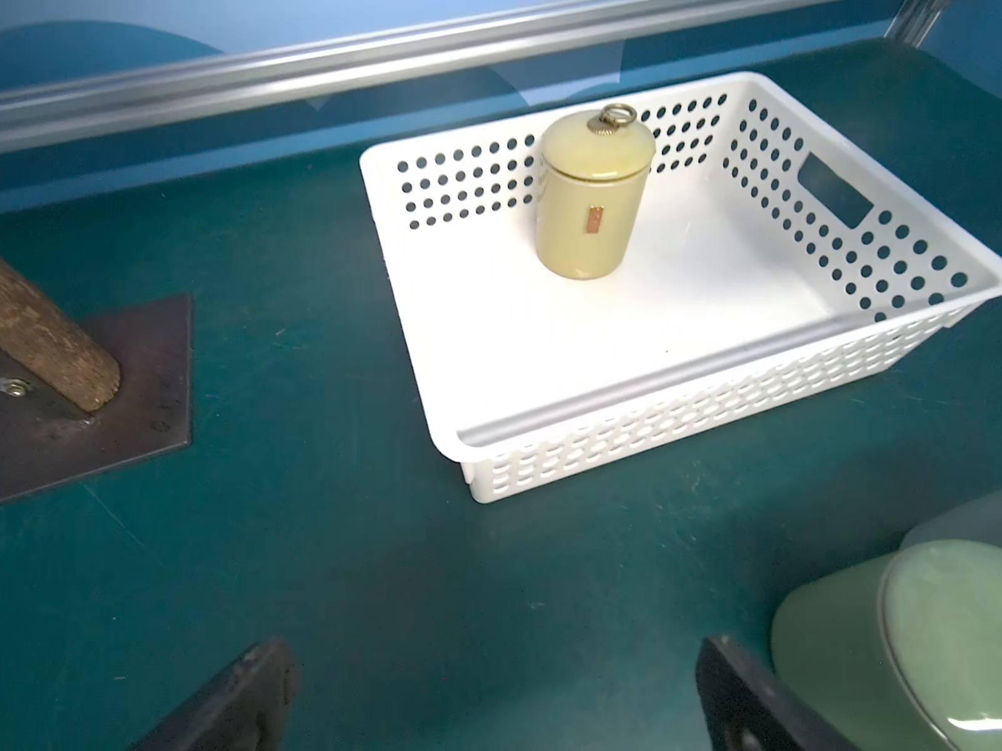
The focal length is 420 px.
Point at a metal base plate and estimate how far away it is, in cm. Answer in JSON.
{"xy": [36, 452], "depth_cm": 27.3}
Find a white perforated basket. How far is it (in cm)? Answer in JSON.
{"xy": [758, 303], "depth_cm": 32.6}
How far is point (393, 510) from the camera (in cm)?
25.5
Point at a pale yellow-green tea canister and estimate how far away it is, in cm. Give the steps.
Position in the image: (599, 147)
Edges: (543, 188), (641, 194)
Size in pixels = sqrt((641 - 543)**2 + (194 - 188)**2) = 98 px
Actual size ~ 6.9 cm
Depth = focal length * actual size / size in pixels = 420 * 6.9 / 98 = 29.6 cm
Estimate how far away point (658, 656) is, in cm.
21.8
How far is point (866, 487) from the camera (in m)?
0.26
